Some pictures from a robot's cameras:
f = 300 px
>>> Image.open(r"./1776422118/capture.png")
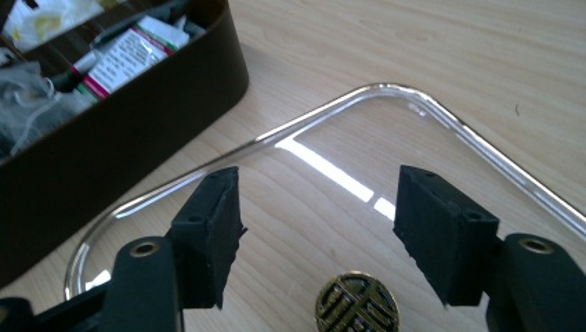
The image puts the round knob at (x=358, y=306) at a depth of 120mm.
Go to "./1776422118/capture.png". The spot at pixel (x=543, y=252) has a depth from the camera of 63mm.
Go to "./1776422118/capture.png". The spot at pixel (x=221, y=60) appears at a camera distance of 204mm.
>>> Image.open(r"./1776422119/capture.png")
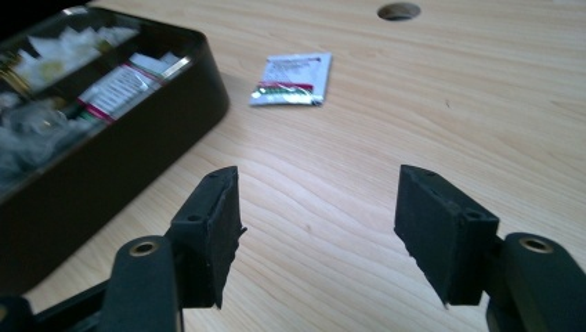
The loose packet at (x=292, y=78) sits 296mm from the camera.
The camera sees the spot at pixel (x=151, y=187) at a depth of 241mm.
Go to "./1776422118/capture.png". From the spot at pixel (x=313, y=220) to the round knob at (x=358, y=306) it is 61mm.
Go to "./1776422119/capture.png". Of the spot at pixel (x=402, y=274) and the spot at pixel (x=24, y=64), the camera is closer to the spot at pixel (x=402, y=274).
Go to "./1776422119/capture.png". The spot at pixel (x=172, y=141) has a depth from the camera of 243mm.
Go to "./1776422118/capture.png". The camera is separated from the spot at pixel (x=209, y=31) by 186mm.
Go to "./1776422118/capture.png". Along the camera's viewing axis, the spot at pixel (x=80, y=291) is 166mm out.
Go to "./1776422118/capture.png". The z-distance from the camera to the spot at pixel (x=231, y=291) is 157mm.
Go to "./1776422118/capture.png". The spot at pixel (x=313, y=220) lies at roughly 174mm from the camera.
